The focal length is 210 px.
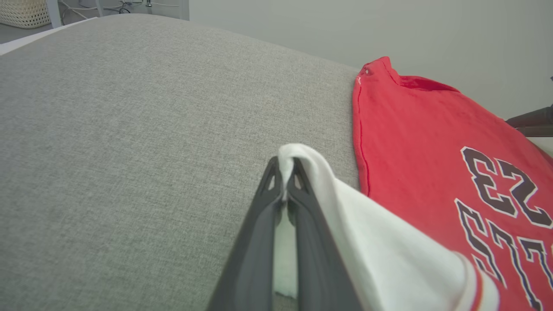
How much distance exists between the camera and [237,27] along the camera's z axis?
570 mm

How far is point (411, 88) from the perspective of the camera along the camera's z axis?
0.304m

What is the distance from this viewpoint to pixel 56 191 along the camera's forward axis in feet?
0.398

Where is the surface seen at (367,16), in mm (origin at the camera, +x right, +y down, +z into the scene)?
(219, -313, 496)

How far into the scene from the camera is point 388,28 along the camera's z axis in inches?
19.80

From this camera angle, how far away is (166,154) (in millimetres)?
152

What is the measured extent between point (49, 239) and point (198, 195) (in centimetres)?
8.0

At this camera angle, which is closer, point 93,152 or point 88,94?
point 93,152

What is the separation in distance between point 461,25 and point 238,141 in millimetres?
616

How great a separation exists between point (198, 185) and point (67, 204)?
0.075 meters

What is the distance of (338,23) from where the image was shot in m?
0.518

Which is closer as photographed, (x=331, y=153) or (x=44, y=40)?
(x=331, y=153)

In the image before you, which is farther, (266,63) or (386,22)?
(386,22)

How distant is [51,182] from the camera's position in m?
0.124

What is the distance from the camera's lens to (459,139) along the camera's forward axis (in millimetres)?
239

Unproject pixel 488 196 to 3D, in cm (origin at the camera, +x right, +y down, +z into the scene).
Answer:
(20.4, 4.7, 19.2)

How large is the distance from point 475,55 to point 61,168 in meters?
0.780

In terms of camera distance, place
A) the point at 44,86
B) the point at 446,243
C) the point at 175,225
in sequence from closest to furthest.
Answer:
the point at 175,225 → the point at 446,243 → the point at 44,86

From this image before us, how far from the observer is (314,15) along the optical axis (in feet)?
1.695

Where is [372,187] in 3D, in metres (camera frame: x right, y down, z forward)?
(0.077, 0.032, 0.167)

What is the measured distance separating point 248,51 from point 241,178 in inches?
8.30

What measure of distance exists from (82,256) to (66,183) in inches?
1.95

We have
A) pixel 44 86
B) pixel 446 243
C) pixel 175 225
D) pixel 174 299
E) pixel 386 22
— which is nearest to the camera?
pixel 174 299
